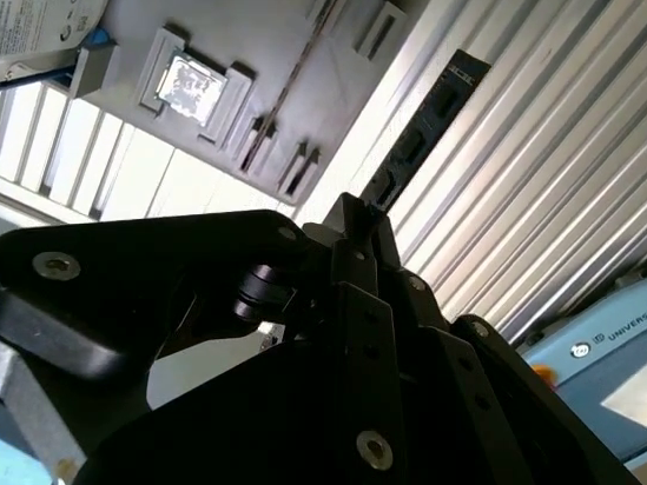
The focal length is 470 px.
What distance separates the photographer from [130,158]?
35.3 cm

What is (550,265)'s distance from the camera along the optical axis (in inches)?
15.40

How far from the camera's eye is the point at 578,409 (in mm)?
427

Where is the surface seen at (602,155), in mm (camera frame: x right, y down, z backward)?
(213, -66, -344)

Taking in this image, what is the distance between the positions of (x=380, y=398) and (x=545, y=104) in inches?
12.63

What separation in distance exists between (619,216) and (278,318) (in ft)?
1.194

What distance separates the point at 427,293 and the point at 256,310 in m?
0.045

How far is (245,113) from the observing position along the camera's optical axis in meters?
0.325

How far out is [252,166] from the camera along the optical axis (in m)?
0.322

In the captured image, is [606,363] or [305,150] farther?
[606,363]

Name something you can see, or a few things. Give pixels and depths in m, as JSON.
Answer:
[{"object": "thin strip", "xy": [292, 78], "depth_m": 0.314}, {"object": "light-blue pendant", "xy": [626, 361], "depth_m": 0.394}, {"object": "ram", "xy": [420, 137], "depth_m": 0.138}]

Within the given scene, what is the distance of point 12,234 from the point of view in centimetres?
7.6

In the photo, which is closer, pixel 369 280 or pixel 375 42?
pixel 369 280

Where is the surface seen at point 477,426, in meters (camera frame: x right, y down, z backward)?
(0.024, 0.029, -0.072)

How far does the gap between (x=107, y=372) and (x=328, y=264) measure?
0.057 meters

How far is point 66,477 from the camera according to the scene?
0.063m

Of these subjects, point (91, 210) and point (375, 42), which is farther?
point (91, 210)

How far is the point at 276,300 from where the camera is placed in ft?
0.350
